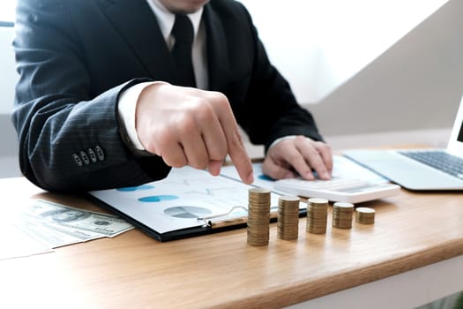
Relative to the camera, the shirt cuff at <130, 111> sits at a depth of 83.5 cm.
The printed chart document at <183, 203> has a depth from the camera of 92.2 cm.
